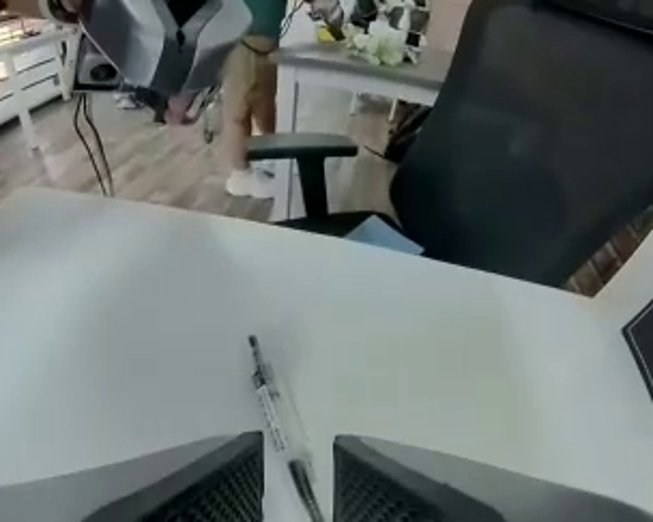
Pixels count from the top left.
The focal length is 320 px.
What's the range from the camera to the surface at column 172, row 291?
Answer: 6.8 inches
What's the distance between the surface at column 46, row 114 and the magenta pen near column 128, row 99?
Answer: Magenta pen not found
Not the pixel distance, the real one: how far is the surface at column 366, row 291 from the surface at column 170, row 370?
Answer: 4.6 inches
